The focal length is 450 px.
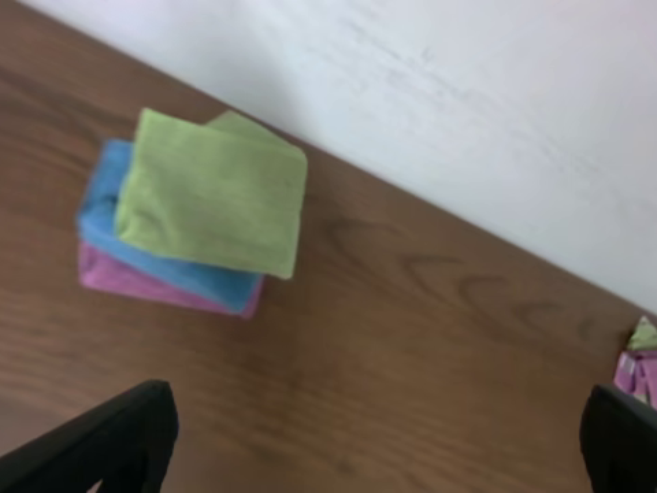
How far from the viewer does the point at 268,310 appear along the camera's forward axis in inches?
18.27

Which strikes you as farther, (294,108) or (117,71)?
(294,108)

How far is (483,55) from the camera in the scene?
1.463 feet

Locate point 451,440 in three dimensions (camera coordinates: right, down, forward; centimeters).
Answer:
(14.2, 22.3, 49.8)

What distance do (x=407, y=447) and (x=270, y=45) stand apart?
459 mm

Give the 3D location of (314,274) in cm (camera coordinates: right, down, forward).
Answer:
(-1.4, 3.1, 49.9)

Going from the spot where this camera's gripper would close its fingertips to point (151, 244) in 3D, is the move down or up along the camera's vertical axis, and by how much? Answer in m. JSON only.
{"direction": "up", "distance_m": 0.035}

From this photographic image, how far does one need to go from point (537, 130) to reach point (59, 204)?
50.5 centimetres

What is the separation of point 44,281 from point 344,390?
0.950 ft

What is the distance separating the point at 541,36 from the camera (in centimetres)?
41.7

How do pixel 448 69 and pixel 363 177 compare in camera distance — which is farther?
pixel 363 177

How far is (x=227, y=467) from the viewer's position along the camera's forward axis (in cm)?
39.9

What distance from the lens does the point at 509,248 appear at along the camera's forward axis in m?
0.651

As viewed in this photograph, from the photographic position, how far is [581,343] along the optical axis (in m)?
0.646

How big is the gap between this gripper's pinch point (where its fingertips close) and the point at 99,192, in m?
0.355

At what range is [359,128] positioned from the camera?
56.1 centimetres

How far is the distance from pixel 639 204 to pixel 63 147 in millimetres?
688

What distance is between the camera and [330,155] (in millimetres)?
568

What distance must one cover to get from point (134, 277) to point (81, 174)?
0.119m

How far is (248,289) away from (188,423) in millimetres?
126

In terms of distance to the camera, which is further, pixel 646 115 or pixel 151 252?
pixel 646 115

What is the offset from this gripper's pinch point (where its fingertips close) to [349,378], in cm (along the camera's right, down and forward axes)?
(1.5, 10.7, 37.9)

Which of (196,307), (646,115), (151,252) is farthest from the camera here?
(646,115)

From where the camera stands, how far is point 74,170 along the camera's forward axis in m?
0.433

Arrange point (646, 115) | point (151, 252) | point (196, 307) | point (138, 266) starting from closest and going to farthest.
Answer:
point (151, 252), point (138, 266), point (196, 307), point (646, 115)

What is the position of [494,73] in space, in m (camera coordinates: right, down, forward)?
(0.179, -0.186, 0.460)

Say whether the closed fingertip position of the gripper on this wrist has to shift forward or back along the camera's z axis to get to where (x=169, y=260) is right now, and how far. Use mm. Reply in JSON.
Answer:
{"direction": "forward", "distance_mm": 285}
